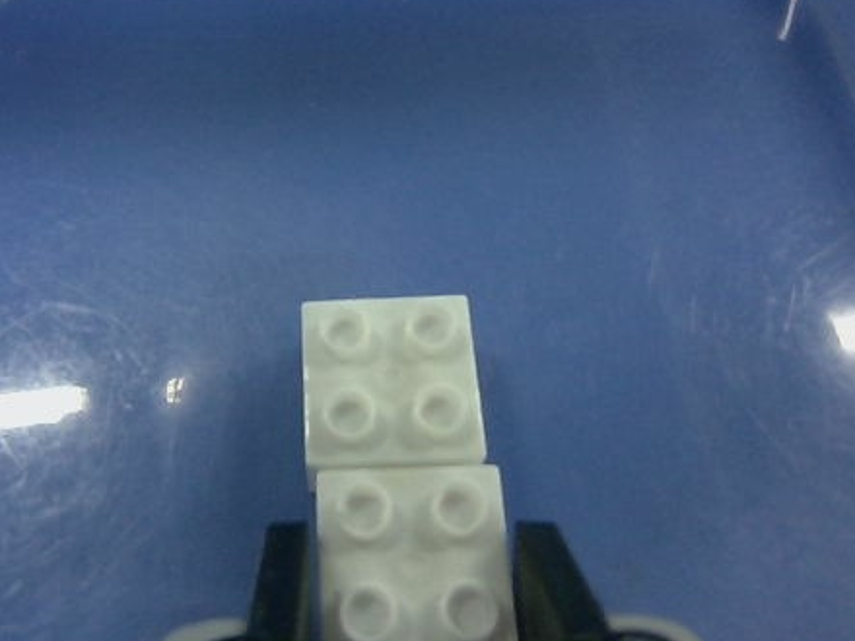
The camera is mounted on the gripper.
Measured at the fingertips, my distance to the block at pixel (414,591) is 16 mm.
